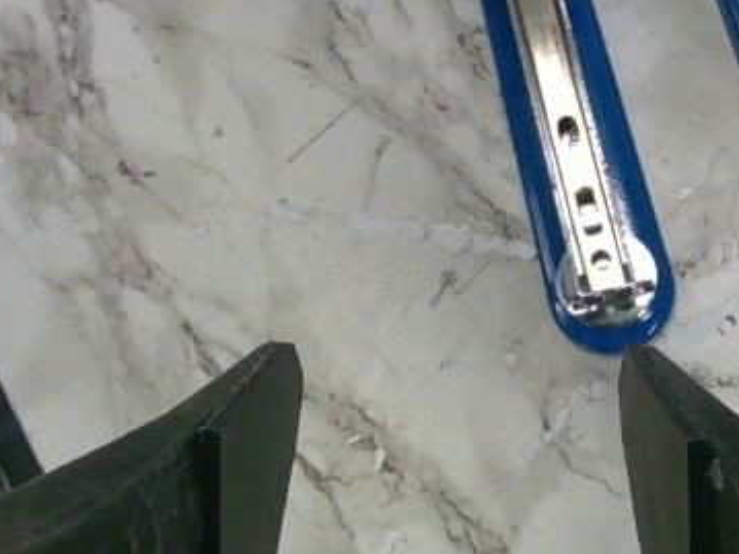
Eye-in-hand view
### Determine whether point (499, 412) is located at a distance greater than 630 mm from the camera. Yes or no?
no

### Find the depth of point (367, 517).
27.3 cm

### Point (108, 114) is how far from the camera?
32.0 cm

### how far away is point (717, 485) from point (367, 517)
19.9 cm

